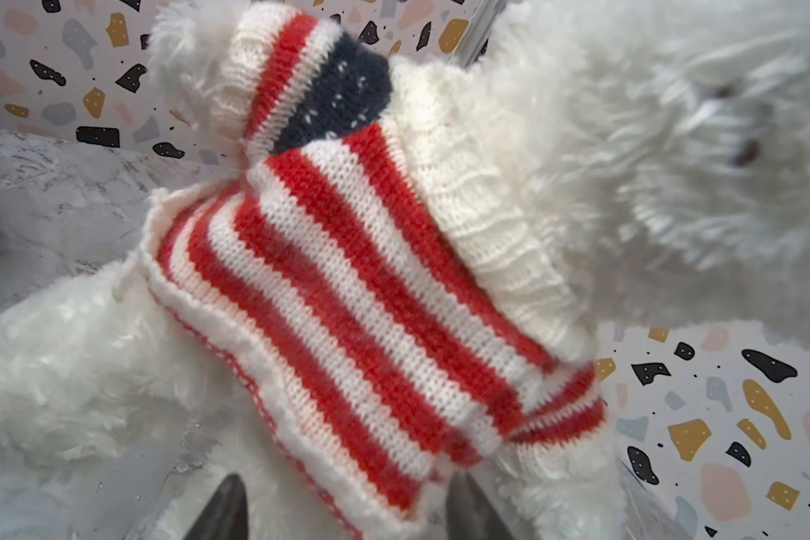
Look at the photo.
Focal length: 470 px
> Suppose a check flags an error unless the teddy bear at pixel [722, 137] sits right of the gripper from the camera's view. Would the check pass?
yes
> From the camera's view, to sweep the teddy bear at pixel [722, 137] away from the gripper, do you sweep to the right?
yes
